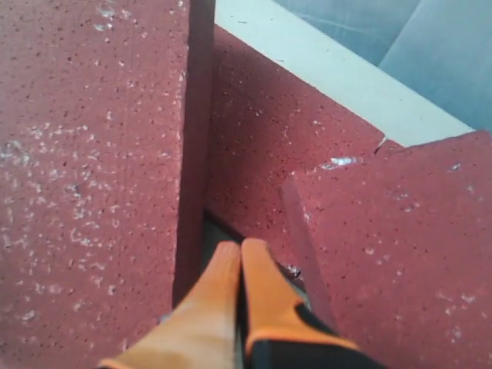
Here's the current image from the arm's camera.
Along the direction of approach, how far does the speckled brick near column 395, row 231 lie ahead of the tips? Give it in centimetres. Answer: 6.8 centimeters.
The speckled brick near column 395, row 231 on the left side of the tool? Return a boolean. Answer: False
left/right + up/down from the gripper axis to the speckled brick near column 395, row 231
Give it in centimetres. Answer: 7.7 centimeters to the right; 2.5 centimeters down.
